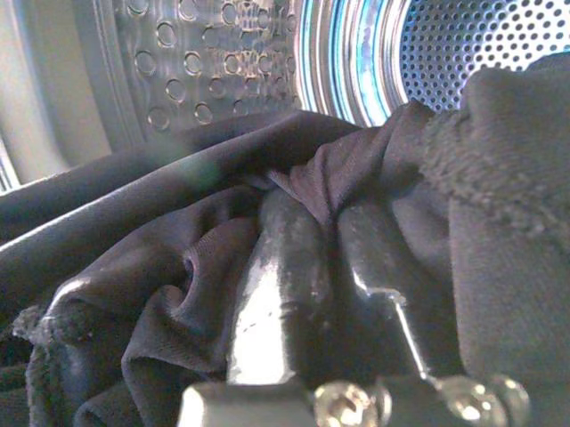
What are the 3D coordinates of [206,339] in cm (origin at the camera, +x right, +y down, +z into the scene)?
(-1.5, 2.5, 6.8)

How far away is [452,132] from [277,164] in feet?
0.147

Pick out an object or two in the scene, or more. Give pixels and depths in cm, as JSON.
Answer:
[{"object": "perforated steel drum", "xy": [204, 61], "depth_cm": 36.3}]

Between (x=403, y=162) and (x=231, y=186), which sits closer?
(x=403, y=162)

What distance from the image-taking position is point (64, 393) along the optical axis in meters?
0.070

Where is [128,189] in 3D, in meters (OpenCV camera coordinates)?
(-0.037, -0.005, 0.085)

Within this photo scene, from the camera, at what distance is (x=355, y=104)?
1.814 feet

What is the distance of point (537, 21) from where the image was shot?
18.17 inches

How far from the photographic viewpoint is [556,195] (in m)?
0.056

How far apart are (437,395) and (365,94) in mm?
544

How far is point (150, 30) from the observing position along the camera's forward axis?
29.3 centimetres

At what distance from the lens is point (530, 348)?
2.21 inches

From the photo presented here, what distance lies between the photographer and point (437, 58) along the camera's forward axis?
0.512 m

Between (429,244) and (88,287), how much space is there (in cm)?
6.4

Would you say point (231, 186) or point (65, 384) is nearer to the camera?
point (65, 384)

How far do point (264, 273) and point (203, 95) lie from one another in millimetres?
341

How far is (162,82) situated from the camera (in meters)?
0.318

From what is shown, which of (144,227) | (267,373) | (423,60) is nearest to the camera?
(267,373)
